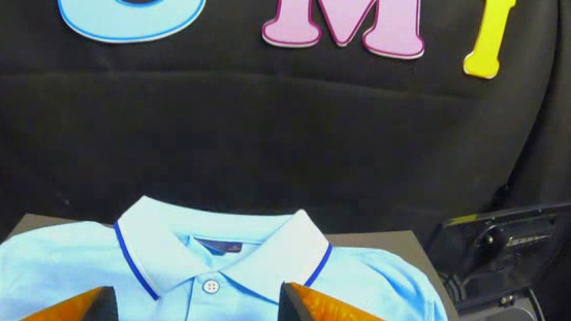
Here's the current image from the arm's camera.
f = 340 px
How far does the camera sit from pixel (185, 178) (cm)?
72.8
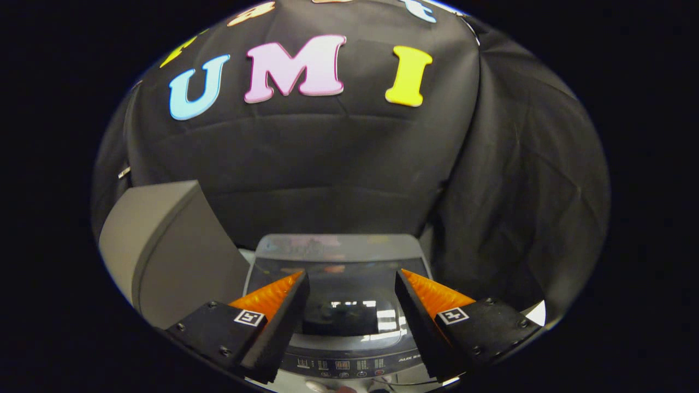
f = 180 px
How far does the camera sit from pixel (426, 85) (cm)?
49.3
